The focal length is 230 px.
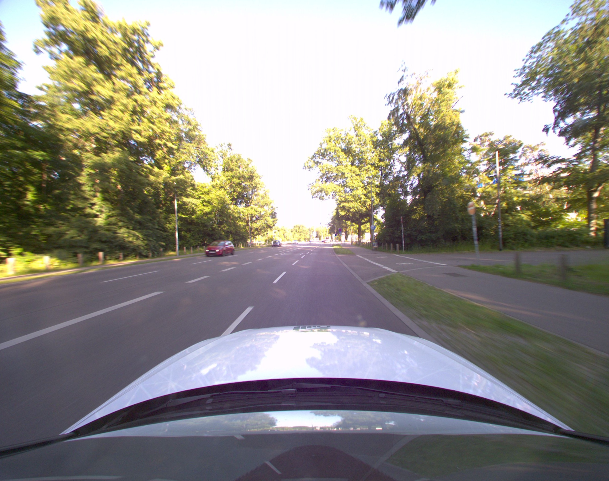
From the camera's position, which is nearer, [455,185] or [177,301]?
[177,301]

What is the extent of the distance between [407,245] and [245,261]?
51.7 ft

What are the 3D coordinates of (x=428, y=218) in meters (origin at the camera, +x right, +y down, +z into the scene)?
(10.64, -1.79, 20.27)

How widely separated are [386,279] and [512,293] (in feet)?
11.3

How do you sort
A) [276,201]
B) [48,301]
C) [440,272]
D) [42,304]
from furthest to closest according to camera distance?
[276,201]
[440,272]
[48,301]
[42,304]

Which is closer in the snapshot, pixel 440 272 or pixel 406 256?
pixel 440 272

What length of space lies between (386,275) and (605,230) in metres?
19.7

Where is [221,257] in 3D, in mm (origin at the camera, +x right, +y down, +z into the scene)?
(-7696, 1594, 20080)

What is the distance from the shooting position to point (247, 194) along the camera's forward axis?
58.5 meters

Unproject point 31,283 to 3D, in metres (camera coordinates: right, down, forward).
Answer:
(-10.31, 1.61, 8.47)

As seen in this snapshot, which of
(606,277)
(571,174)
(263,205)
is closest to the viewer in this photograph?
(606,277)

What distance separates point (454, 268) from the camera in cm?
1036

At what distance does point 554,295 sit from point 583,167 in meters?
26.2

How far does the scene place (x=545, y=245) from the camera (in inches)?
702

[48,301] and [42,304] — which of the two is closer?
[42,304]

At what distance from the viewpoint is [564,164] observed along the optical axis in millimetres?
20686

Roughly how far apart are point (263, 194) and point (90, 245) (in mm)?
40460

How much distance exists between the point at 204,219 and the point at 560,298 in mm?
38541

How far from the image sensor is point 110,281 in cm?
863

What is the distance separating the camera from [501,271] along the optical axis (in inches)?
341

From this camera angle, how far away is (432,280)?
25.8 ft

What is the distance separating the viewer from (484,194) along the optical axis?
2248 cm

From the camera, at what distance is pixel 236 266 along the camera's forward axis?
13359 mm
